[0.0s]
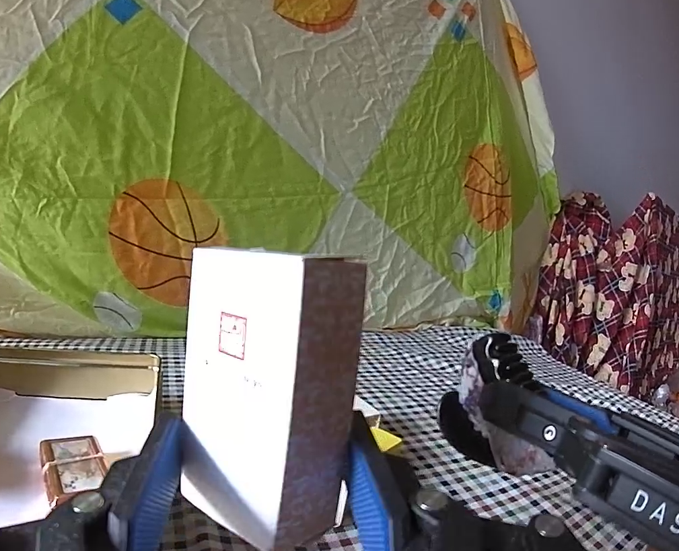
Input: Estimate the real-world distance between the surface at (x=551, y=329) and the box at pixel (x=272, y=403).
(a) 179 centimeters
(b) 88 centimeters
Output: b
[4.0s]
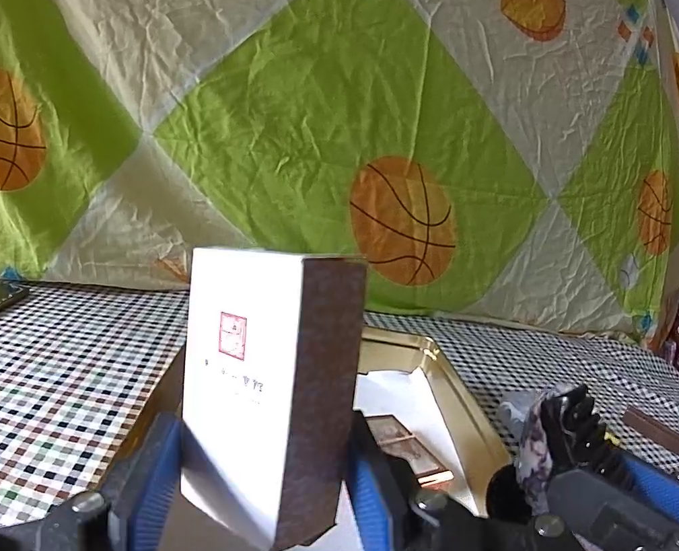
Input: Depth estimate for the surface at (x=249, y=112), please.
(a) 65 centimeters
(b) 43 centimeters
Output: b
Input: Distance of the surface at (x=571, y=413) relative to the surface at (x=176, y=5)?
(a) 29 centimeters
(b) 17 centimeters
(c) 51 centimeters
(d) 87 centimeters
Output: c
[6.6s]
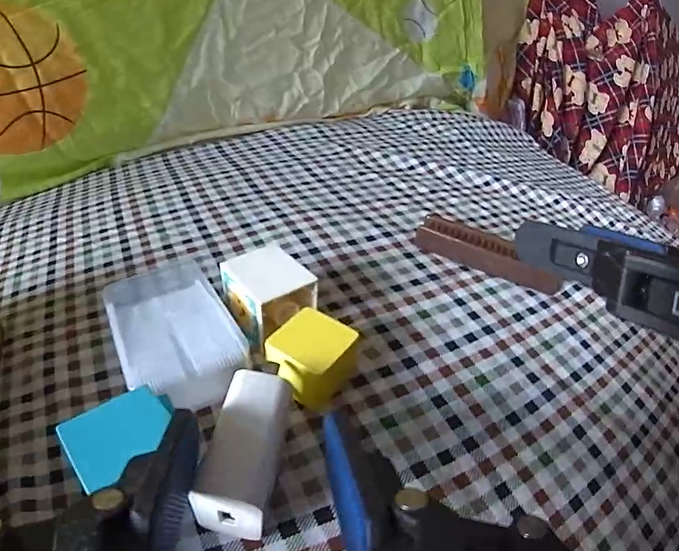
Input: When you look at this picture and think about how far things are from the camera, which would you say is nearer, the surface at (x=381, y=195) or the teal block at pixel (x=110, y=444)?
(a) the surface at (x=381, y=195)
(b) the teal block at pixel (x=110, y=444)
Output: b
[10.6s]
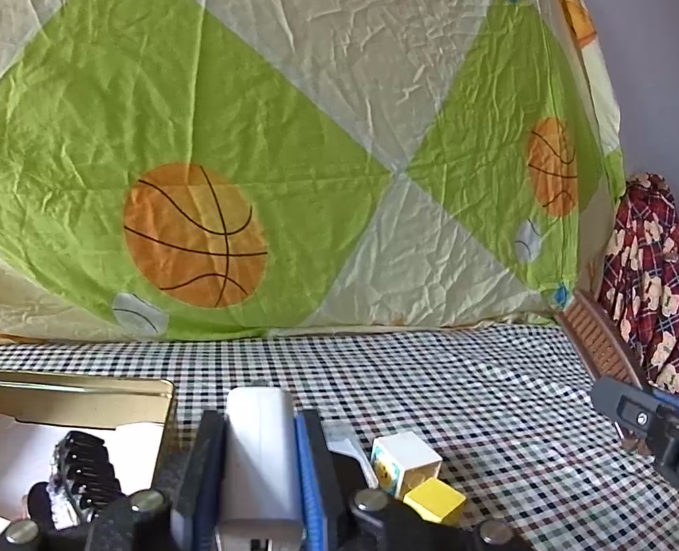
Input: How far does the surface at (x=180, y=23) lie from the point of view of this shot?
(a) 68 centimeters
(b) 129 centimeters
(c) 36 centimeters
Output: c
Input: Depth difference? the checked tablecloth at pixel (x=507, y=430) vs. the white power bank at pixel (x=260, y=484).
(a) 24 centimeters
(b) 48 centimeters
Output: a
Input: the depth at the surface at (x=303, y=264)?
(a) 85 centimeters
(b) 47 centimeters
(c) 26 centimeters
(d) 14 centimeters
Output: b
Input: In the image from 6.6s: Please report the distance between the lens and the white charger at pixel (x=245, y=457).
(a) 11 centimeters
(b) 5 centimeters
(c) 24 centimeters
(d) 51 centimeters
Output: a
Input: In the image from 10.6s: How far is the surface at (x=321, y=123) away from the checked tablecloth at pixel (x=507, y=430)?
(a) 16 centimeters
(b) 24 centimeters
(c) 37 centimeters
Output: c
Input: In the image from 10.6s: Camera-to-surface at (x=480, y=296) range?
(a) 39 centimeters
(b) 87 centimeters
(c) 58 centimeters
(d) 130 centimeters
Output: c
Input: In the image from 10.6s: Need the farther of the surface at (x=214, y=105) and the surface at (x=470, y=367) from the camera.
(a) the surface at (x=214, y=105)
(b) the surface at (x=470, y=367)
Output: b
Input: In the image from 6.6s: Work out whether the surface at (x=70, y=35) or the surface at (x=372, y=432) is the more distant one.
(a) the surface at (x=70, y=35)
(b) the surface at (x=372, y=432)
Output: a
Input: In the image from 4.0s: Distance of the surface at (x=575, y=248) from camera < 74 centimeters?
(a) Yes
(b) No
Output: a
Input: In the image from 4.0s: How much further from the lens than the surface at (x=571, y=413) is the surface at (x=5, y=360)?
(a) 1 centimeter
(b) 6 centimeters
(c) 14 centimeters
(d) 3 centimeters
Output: c
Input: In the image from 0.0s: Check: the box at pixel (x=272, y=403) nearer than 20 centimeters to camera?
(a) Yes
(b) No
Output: a
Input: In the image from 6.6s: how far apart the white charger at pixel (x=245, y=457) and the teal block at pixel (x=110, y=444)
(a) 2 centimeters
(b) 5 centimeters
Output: b
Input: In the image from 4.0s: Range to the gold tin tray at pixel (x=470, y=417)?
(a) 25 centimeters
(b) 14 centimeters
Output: a
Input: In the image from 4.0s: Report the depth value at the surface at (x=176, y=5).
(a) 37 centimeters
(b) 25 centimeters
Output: a
